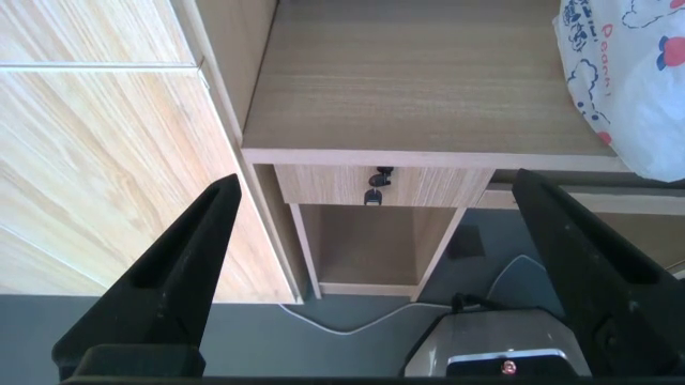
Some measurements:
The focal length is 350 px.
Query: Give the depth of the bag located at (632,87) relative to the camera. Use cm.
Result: Depth: 34.2 cm.
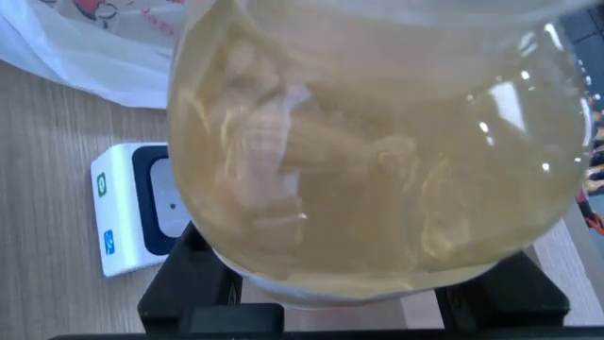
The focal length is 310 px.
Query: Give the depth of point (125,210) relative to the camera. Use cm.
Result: Depth: 22.0 cm.
